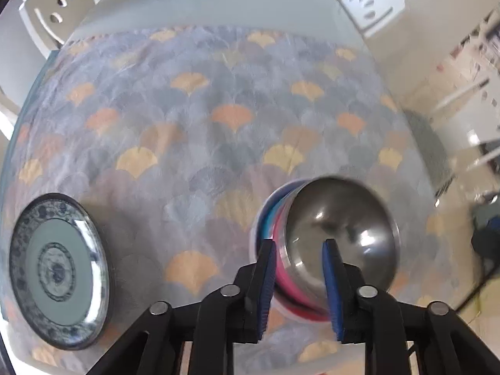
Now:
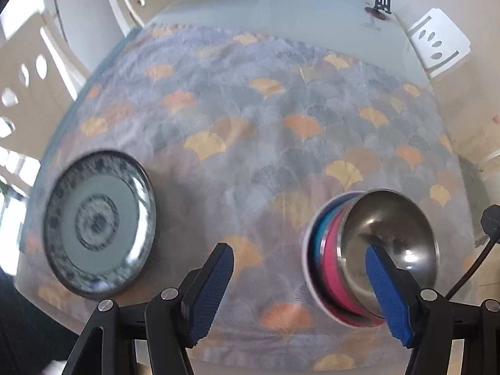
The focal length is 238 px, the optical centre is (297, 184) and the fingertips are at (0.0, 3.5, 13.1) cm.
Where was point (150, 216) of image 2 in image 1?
[99, 253]
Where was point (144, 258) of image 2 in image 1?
[106, 296]
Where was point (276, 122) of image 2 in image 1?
[204, 119]
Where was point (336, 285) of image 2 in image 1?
[291, 283]
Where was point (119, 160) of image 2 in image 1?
[58, 202]
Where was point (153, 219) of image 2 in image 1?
[103, 255]
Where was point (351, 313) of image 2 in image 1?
[312, 307]
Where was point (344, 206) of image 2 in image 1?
[285, 200]
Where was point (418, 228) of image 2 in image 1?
[370, 209]
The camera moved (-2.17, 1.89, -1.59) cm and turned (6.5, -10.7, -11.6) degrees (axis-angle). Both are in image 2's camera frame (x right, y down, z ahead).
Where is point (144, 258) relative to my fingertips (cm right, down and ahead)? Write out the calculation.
Match in image 1: (106, 296)
Lens distortion: too large to triangulate
Depth ≈ 19.4 cm
Right of the camera ≈ -15.3 cm
Down from the camera ≈ 7.3 cm
Offset = (right, down, depth) - fingertips = (-15.3, 7.3, 19.4) - (0.0, 3.5, 13.1) = (-15.3, 3.8, 6.3) cm
If I closed now, would that point be between the fingertips? no
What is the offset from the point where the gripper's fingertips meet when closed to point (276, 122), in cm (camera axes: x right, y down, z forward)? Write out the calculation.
Match in image 1: (204, 119)
Lens distortion: too large to triangulate
Depth ≈ 33.7 cm
Right of the camera ≈ -3.0 cm
Down from the camera ≈ -9.1 cm
Offset = (right, down, depth) - fingertips = (-3.0, -9.1, 33.7) - (0.0, 3.5, 13.1) = (-3.0, -12.6, 20.6) cm
If I closed now, would that point be between the fingertips? no
